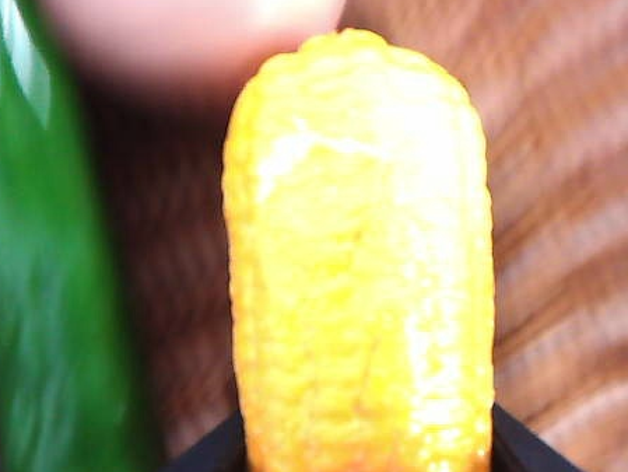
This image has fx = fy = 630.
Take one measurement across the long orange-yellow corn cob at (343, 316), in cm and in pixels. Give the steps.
Physical span ≈ 4.1 cm
Opposite edges: (233, 319), (494, 313)
Span in pixels = √((494 − 233)² + (319 − 313)²) = 261 px
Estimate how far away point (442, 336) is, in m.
0.091
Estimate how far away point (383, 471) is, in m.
0.088
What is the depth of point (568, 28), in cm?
15.1
